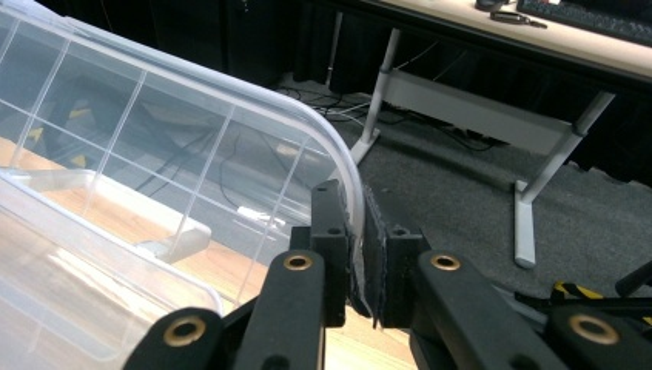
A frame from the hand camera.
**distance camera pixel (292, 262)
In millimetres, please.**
70 millimetres.

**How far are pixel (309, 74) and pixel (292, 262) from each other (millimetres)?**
2034 millimetres.

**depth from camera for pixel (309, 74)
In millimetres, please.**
1988 millimetres.

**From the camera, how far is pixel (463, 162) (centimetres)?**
165.6 centimetres.

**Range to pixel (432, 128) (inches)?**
72.7 inches.

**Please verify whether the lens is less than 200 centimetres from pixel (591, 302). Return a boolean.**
True

